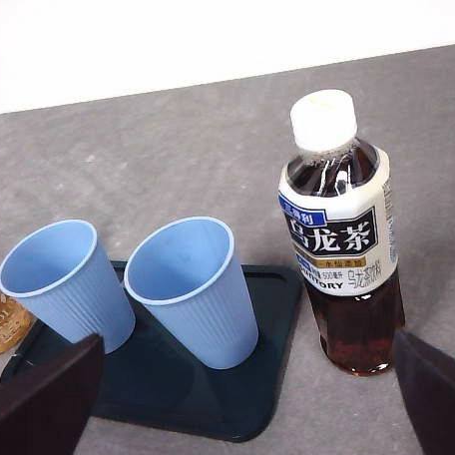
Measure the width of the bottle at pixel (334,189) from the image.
approx. 2.2 inches
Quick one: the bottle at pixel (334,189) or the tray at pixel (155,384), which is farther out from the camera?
the tray
